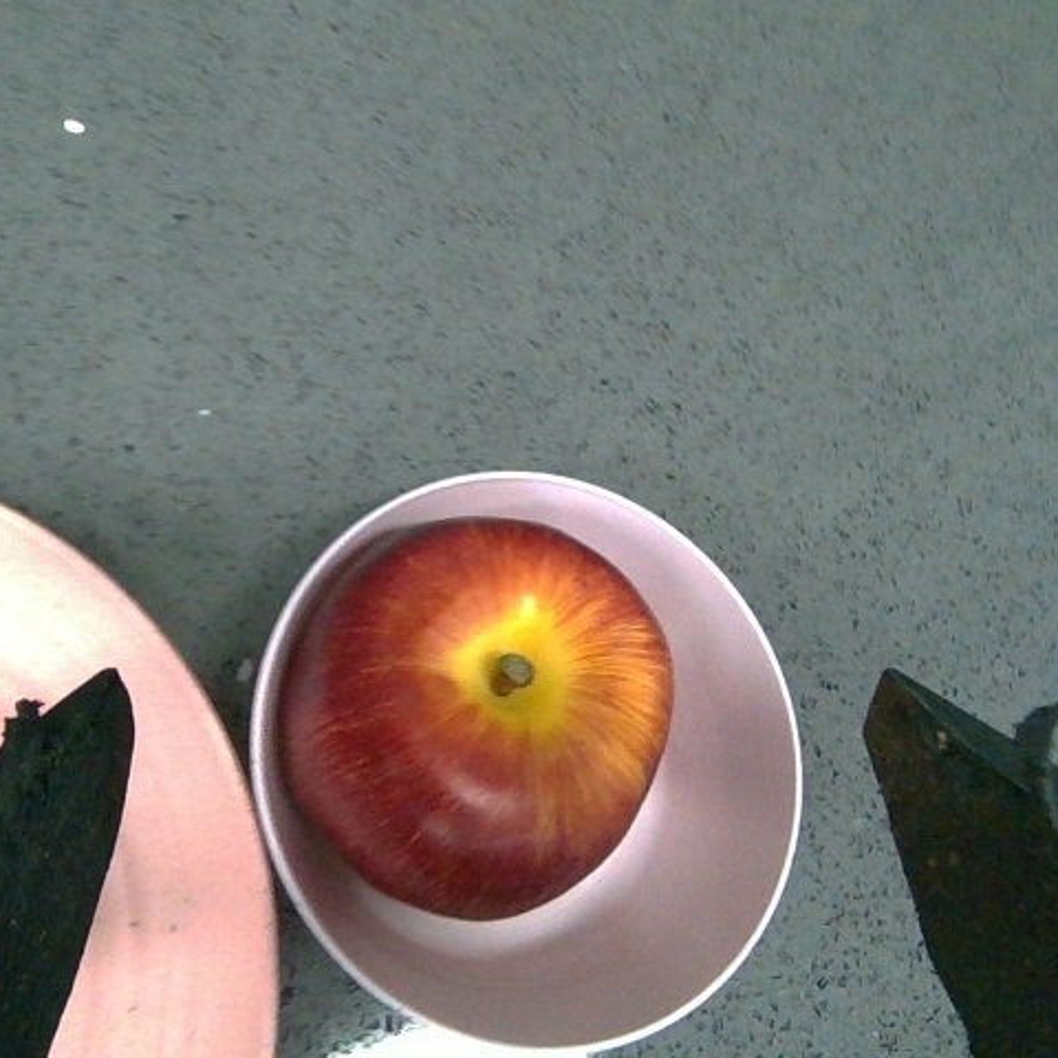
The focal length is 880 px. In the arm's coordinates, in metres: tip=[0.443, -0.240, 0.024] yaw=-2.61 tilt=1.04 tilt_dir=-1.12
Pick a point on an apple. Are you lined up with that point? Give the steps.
Apple: pixel (477, 704)
Going straight down, the gripper lands at: (410, 811)
Gap right in the image ≈ 0.010 m
Gap up in the image ≈ 0.017 m
Image right, in the arm's axes = (cos(yaw), sin(yaw)) = (cos(-2.61), sin(-2.61)) = (-0.862, -0.507)
Image up, in the arm's axes = (-sin(yaw), cos(yaw)) = (0.507, -0.862)
Move = gap right · image right + gap up · image up = 0.010 · (-0.862, -0.507) + 0.017 · (0.507, -0.862) = (0.000, -0.020) m
Goal = tip + move = (0.443, -0.240) + (0.000, -0.020) = (0.443, -0.260) m
Length of the move = √(0.000² + (-0.020)²) = 0.02000 m
Lined up (within 0.02 m)? 0.02000 ≥ 0.02, so no
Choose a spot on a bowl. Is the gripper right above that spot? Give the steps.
Bowl: pixel (613, 959)
Going straight down, the gripper lands at: (410, 811)
Gap right in the image ≈ 0.053 m
Gap up in the image ≈ -0.018 m
Image right, in the arm's axes = (cos(yaw), sin(yaw)) = (cos(-2.61), sin(-2.61)) = (-0.862, -0.507)
Image up, in the arm's axes = (-sin(yaw), cos(yaw)) = (0.507, -0.862)
Move = gap right · image right + gap up · image up = 0.053 · (-0.862, -0.507) + (-0.018) · (0.507, -0.862) = (-0.055, -0.011) m
Goal = tip + move = (0.443, -0.240) + (-0.055, -0.011) = (0.388, -0.251) m
Length of the move = √((-0.055)² + (-0.011)²) = 0.056 m
Lined up (within 0.02 m)? 0.056 ≥ 0.02, so no
